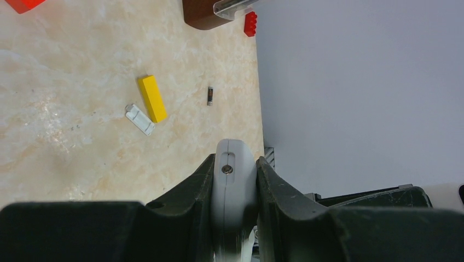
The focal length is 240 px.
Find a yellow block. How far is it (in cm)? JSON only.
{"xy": [147, 82], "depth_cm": 37.5}
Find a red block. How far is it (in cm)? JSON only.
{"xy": [251, 16], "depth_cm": 66.3}
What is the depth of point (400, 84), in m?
0.634
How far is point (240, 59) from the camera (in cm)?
65.7
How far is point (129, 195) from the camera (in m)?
0.372
